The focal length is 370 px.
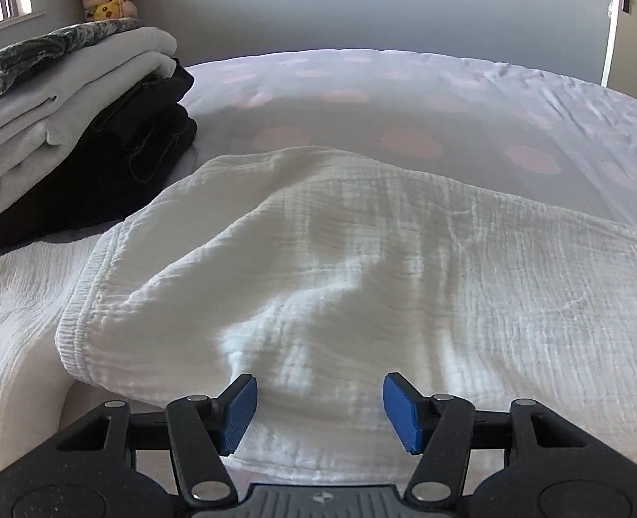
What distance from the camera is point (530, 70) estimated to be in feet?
2.692

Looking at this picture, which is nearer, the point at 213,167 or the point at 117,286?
the point at 117,286

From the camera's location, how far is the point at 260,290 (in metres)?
0.204

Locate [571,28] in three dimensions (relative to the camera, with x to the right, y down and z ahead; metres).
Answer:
(1.188, -1.138, 1.228)

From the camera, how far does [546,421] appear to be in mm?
77

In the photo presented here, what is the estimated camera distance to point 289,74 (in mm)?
674

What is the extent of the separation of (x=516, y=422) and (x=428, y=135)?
401mm

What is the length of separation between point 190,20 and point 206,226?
1785 mm

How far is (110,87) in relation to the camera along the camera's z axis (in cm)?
27.4

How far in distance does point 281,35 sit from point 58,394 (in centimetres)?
175.5

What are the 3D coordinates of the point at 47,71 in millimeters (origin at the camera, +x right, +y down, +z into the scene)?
(-209, -152, 207)

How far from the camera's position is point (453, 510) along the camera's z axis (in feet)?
0.170

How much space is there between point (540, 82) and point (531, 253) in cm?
73.2

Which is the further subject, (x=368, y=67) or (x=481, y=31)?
(x=481, y=31)

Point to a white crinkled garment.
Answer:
(370,269)

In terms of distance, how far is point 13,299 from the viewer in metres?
0.215

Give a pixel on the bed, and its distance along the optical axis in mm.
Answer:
(420, 103), 515 mm

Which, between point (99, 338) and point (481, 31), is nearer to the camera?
point (99, 338)

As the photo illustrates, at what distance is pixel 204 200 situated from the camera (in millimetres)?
229
